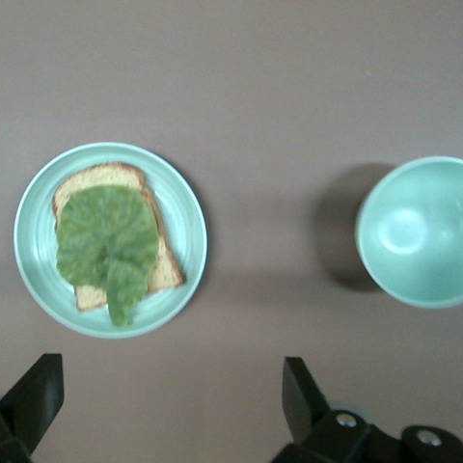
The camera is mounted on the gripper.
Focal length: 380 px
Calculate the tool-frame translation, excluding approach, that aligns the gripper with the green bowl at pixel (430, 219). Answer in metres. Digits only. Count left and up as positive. -0.241, 0.060
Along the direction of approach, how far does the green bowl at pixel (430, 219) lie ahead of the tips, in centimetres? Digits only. 21.0
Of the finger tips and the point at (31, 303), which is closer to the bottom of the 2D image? the finger tips
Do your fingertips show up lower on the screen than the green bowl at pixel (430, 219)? yes
